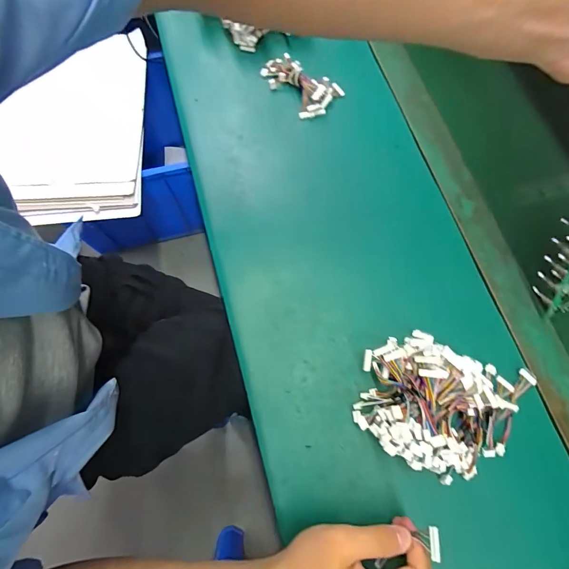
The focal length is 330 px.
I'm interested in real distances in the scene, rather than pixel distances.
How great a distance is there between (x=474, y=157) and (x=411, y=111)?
109 millimetres

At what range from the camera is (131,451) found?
0.475 metres

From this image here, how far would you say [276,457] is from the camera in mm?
350

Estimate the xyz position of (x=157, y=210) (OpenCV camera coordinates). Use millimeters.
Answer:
(-390, -227, 1024)

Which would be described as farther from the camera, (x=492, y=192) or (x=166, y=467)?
(x=166, y=467)

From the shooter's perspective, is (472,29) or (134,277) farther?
(134,277)

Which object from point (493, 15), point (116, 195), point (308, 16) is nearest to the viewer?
point (493, 15)

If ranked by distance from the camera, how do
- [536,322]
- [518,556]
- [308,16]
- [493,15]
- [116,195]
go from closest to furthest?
[493,15]
[308,16]
[518,556]
[536,322]
[116,195]

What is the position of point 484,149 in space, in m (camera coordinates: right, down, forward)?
(0.263, -0.179, 0.441)

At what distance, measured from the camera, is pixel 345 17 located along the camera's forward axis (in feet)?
0.719

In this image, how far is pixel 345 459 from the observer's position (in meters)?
0.349

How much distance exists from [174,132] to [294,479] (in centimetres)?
129.6

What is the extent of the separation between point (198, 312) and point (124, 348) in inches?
4.30

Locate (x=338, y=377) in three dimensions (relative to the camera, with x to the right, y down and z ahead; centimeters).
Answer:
(6.1, 10.4, 37.5)

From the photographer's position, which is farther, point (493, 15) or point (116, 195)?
point (116, 195)

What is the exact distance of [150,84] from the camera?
3.653ft

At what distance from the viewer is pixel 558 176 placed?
0.433 meters

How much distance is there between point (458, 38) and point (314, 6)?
94 mm

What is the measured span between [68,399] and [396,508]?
0.351m

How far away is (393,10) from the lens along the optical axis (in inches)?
7.97

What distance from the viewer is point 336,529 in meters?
0.288

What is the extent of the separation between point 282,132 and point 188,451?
91.7 centimetres

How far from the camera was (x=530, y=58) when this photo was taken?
0.209 m
